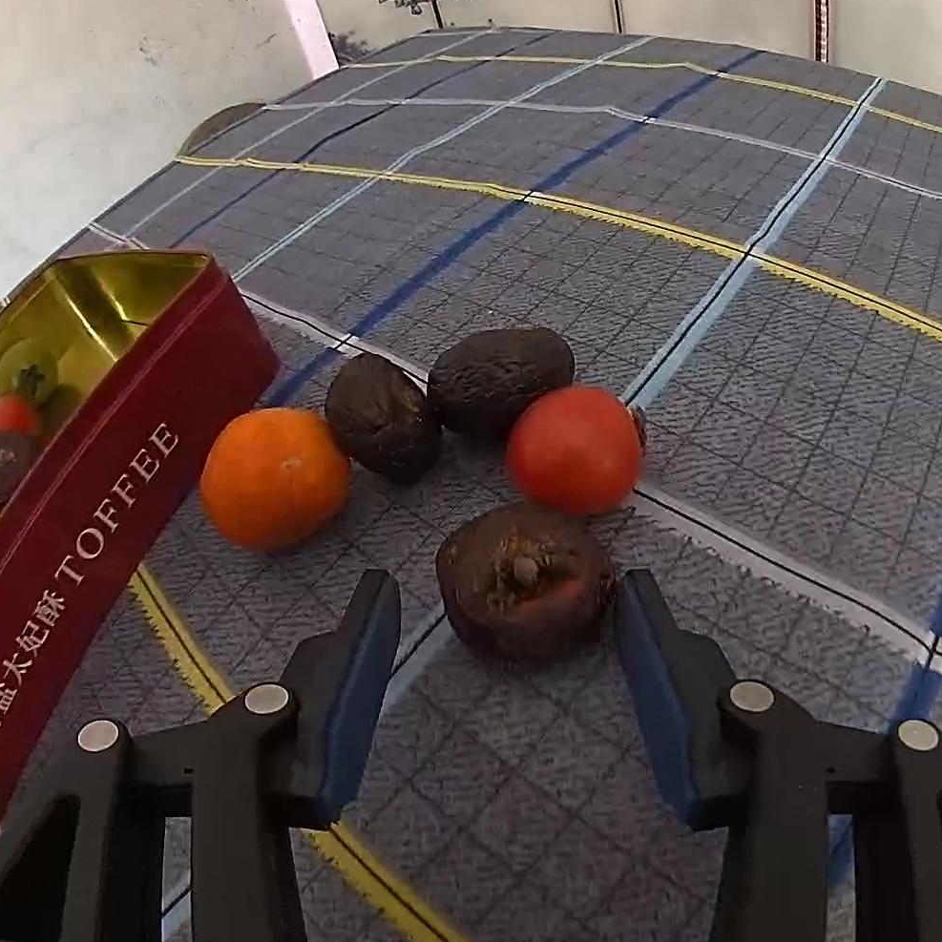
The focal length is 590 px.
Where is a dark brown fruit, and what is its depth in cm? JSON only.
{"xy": [526, 595], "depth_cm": 11.3}
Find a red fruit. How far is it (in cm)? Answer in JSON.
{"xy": [574, 449], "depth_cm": 12.7}
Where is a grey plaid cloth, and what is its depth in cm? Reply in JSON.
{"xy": [891, 380], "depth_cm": 14.8}
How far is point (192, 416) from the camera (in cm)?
17.0
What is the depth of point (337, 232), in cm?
26.7
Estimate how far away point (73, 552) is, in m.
0.136
